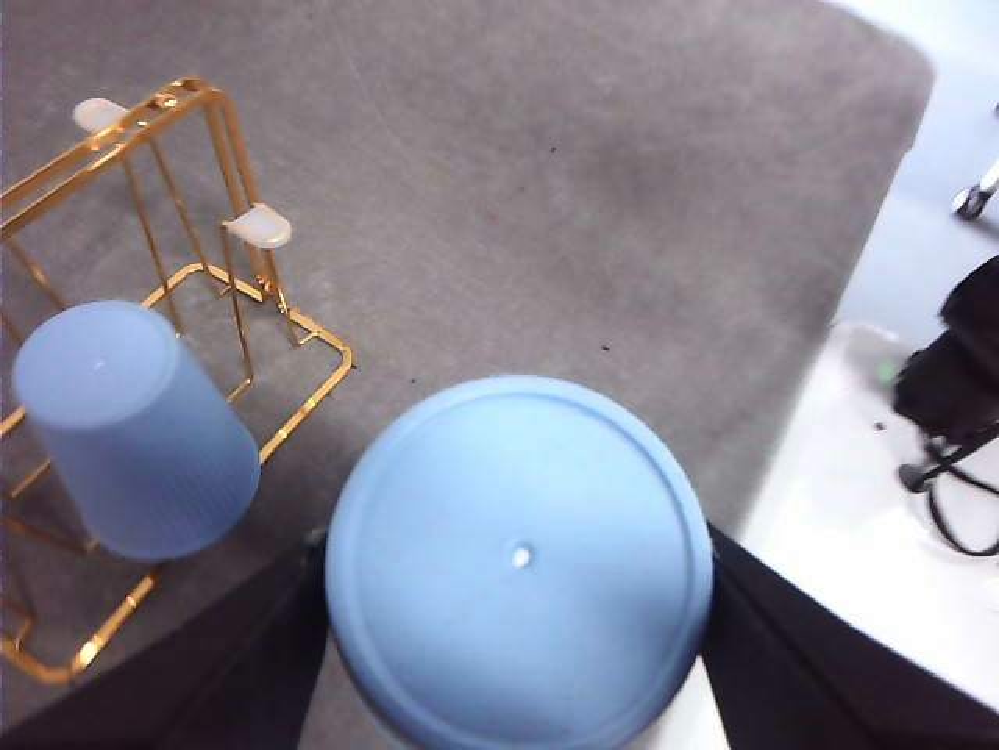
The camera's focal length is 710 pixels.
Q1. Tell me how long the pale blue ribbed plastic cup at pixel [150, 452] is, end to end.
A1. 12.3 cm

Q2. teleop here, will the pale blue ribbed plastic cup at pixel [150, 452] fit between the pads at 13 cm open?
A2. yes

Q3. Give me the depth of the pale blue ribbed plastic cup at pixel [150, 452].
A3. 27.7 cm

